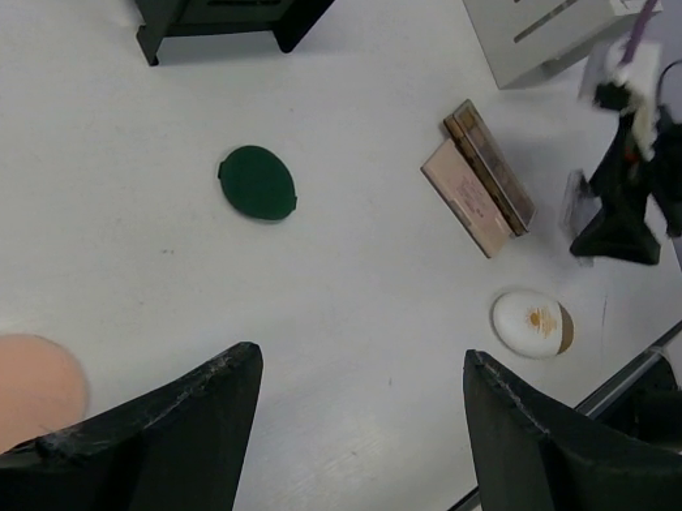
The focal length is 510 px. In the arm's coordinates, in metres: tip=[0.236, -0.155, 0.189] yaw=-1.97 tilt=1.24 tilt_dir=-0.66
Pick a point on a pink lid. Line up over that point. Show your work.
Pink lid: at (462, 204)
Spot straight below the gripper: (178, 397)
Error right in the picture ≈ 0.216 m
Error up in the picture ≈ 0.177 m
Picture right, in the arm's axes = (cos(yaw), sin(yaw)) = (cos(-1.97), sin(-1.97)) = (-0.389, -0.921)
Picture up, in the arm's axes = (-sin(yaw), cos(yaw)) = (0.921, -0.389)
Move = error right * picture right + error up * picture up = 0.216 * (-0.389, -0.921) + 0.177 * (0.921, -0.389) = (0.079, -0.268) m
Target = tip + move = (0.236, -0.155) + (0.079, -0.268) = (0.315, -0.423) m
Distance to move = sqrt(0.079^2 + (-0.268)^2) = 0.279 m
Already lined up (within 0.02 m)? 0.279 >= 0.02, so no
